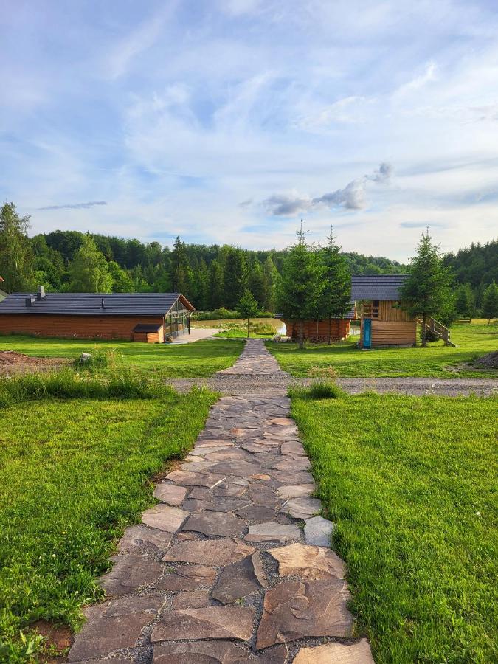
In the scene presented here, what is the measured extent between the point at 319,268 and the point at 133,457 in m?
20.4

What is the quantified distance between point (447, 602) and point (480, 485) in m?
2.12

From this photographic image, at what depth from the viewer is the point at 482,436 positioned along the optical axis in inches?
250

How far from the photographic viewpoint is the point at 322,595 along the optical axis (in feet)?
9.70

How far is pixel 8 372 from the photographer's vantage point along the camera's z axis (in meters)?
10.8

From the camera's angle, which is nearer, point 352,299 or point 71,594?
point 71,594

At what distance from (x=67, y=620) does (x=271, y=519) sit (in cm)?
187

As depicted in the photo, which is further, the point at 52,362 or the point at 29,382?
the point at 52,362

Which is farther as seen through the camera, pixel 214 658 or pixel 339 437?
pixel 339 437

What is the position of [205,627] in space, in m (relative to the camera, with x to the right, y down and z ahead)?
(-0.27, 1.81, 2.70)

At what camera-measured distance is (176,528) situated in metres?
3.90

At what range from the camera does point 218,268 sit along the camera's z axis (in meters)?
70.9

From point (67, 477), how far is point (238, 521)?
212 centimetres

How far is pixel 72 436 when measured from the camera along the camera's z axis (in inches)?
256

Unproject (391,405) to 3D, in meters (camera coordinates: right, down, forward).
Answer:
(2.70, 1.39, 8.39)

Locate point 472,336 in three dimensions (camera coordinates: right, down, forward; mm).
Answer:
(16995, 308, 33594)

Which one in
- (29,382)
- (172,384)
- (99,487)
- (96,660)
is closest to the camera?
(96,660)

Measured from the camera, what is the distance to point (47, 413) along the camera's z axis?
7.96m

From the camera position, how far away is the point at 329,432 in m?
6.68

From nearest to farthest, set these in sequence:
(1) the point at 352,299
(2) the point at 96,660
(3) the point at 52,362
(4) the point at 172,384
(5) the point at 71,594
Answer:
(2) the point at 96,660, (5) the point at 71,594, (4) the point at 172,384, (3) the point at 52,362, (1) the point at 352,299

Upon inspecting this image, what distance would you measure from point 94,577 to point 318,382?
300 inches

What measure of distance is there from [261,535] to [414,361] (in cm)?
1330

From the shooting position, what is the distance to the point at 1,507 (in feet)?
13.8
